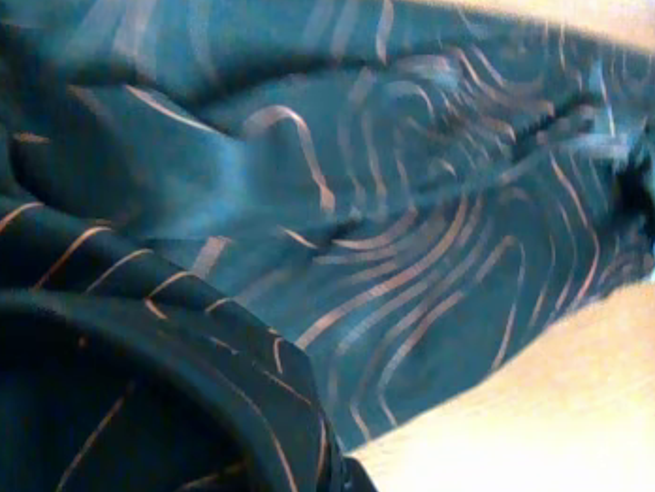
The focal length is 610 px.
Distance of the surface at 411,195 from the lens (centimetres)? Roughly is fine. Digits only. 23
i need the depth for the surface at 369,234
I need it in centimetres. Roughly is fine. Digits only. 22
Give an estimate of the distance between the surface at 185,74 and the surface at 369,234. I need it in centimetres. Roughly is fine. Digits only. 9
